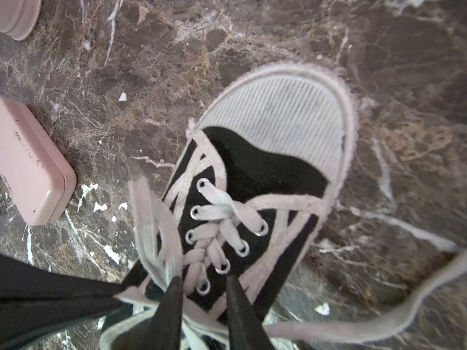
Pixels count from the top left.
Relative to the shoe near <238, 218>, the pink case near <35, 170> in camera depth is farther.
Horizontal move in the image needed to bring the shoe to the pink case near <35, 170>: left.
